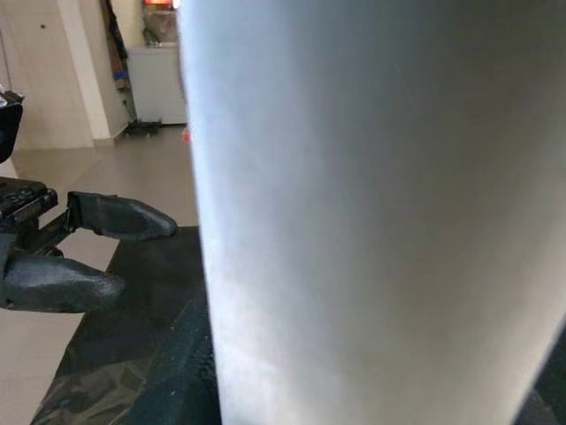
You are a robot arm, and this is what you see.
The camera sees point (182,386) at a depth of 6.3 centimeters.
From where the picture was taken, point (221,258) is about 6.1 centimeters away.
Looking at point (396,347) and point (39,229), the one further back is point (39,229).
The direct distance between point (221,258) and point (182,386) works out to 2.5 centimeters.
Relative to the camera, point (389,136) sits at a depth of 5.0 centimeters.
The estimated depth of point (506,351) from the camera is 6.3 centimeters.
